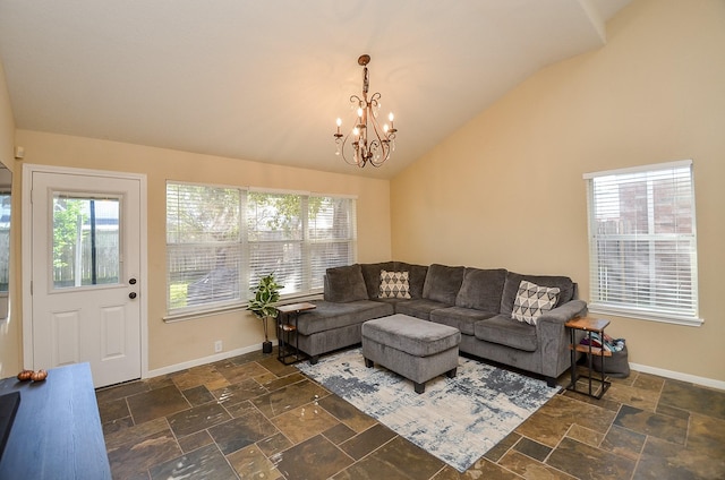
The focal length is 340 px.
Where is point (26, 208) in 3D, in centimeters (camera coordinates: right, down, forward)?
(-287, -27, 287)

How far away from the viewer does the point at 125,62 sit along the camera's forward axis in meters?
2.54

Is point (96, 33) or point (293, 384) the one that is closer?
point (96, 33)

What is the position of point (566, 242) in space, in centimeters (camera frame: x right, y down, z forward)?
(228, 3, 376)

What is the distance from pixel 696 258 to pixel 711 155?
0.90 meters

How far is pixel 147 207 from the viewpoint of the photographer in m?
3.47

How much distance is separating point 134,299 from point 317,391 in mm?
2070

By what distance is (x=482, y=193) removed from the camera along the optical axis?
14.9ft

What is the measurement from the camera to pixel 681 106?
3.03 meters

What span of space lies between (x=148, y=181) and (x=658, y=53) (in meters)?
5.09

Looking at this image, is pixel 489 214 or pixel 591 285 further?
pixel 489 214

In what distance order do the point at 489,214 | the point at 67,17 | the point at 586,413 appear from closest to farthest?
the point at 67,17, the point at 586,413, the point at 489,214

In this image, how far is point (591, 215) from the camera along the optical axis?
11.8ft

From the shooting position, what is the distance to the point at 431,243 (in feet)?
17.0

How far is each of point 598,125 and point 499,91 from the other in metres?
1.17

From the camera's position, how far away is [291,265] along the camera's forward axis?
4602mm

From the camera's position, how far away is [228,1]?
89.4 inches

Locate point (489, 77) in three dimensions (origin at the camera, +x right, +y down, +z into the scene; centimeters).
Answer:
(143, -182, 377)

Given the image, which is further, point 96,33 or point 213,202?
point 213,202

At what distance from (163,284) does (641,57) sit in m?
5.27

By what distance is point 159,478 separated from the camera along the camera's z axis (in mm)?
2016

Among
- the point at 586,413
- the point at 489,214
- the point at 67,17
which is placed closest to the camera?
the point at 67,17

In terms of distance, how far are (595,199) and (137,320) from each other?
4922 mm
